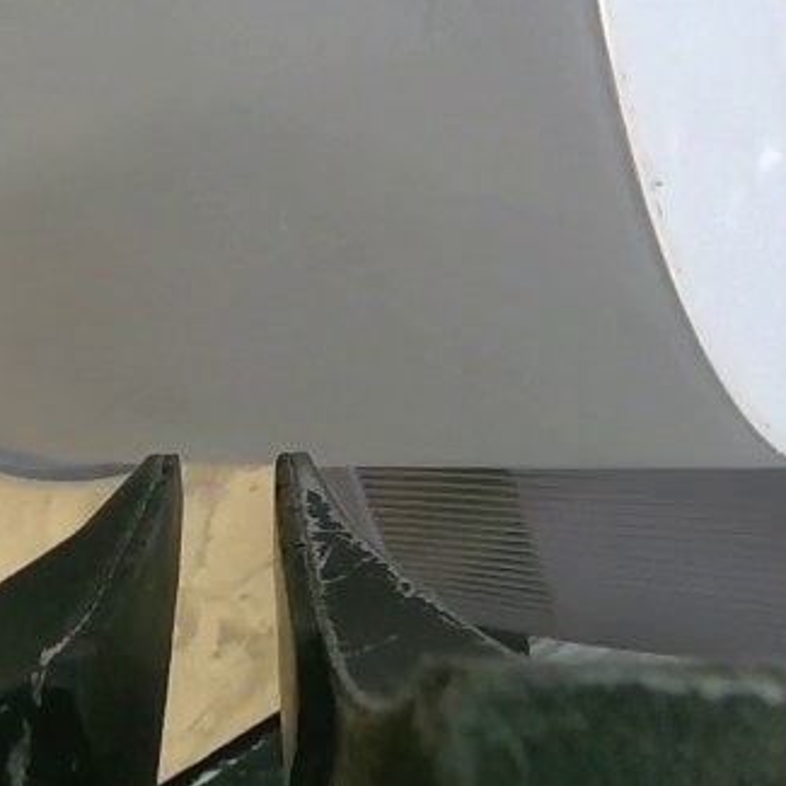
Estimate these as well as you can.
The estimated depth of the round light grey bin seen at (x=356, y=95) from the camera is 14 cm.
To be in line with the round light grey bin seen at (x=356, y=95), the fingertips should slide 2 cm right.
